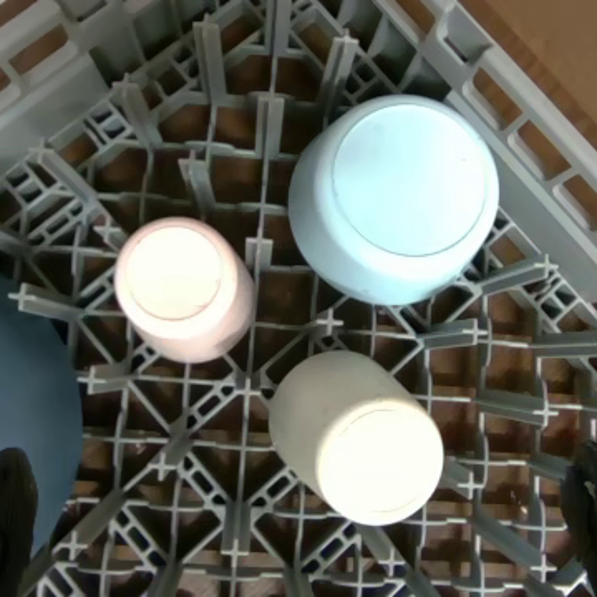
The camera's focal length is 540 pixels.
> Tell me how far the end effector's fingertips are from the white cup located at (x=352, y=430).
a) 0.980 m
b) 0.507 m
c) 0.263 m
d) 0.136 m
d
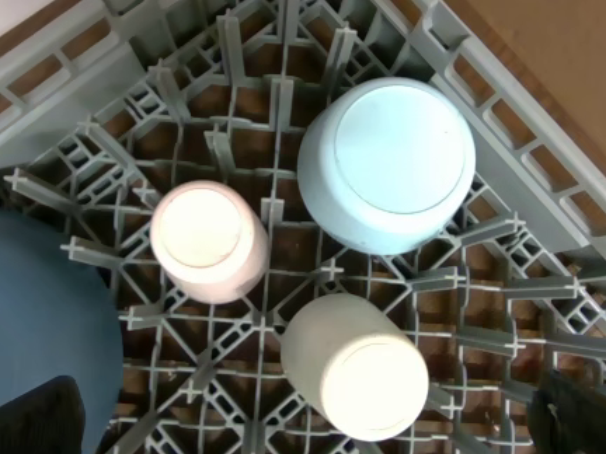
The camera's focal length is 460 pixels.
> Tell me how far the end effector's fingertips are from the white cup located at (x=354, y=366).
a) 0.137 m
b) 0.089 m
a
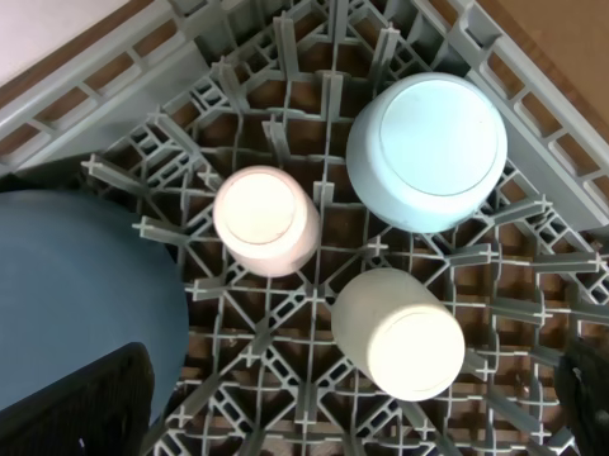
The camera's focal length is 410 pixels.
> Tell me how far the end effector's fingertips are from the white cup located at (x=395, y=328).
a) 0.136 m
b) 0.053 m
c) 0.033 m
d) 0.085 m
a
